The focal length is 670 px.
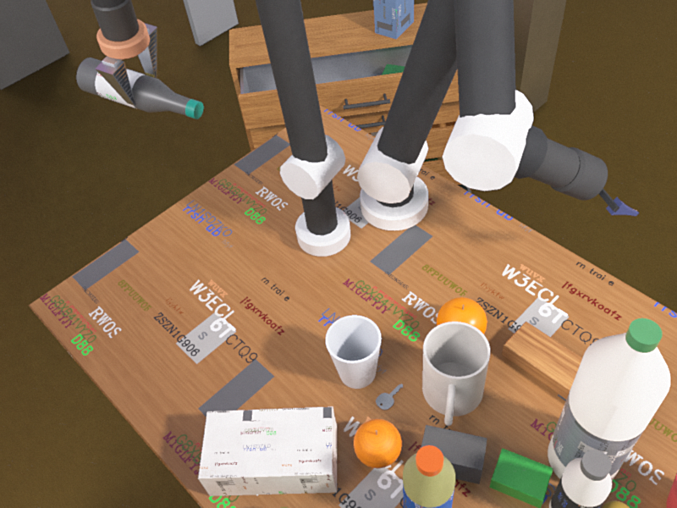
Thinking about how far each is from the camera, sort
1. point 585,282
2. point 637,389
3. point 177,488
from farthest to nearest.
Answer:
point 177,488
point 585,282
point 637,389

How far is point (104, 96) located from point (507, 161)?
2.431 ft

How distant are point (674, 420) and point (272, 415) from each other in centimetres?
54.4

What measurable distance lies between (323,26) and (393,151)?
921 millimetres

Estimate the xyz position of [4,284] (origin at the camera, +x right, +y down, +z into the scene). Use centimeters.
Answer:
(-108.8, 9.8, 217.3)

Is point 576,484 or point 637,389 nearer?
point 637,389

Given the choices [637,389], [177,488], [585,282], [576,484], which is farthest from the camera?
[177,488]

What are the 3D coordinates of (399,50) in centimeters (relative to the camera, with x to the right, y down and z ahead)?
(16.6, -55.8, 182.7)

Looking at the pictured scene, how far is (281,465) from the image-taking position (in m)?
0.845

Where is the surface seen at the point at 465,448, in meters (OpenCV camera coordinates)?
(0.162, 0.249, 0.854)

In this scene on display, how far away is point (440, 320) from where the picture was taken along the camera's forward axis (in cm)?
97.9

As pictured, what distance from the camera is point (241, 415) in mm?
894

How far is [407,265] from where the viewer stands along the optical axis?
43.73 inches

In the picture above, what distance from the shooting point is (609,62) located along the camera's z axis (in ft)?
8.620

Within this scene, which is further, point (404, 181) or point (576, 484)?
point (404, 181)

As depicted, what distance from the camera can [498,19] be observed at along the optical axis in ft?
2.538

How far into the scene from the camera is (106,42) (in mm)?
1049

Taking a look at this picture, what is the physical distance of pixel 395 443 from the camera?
0.868 meters

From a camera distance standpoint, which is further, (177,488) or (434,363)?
(177,488)

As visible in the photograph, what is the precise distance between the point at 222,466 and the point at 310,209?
0.424m

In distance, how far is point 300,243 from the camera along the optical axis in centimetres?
113.8

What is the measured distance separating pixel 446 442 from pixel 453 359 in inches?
5.88

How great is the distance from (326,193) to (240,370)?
30.4 centimetres
